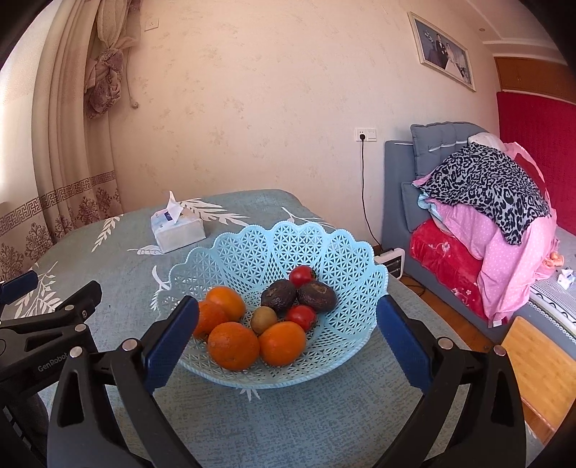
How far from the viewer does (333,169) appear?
130.7cm

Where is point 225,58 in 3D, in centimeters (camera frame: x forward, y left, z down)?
(88.4, 32.3, -96.5)

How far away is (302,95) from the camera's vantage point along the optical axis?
1083 mm

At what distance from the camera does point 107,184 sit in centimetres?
87.2

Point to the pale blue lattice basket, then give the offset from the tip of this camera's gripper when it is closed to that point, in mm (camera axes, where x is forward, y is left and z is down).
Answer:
(346,259), offset (108, -66, -11)

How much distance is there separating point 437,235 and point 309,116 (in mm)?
1022

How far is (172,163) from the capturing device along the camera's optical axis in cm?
103.3

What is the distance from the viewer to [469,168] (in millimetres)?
963

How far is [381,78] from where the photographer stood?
3.746ft

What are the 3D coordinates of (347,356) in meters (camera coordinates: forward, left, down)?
(0.115, -0.037, 0.072)

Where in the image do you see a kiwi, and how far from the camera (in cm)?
(264, 319), 18.2 cm

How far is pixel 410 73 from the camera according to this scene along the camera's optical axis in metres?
1.166

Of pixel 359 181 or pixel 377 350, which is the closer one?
pixel 377 350

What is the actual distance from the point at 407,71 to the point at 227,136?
1453 millimetres

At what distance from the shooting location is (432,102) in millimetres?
1308

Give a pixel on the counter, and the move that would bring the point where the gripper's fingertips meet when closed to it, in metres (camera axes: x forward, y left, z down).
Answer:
[295, 425], offset (-0.015, -0.006, 0.097)

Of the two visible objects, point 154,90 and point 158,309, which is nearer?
point 158,309

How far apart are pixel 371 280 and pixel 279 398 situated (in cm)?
13.1

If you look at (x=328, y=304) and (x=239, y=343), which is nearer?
(x=239, y=343)

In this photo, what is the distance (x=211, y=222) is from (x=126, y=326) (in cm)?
30.0
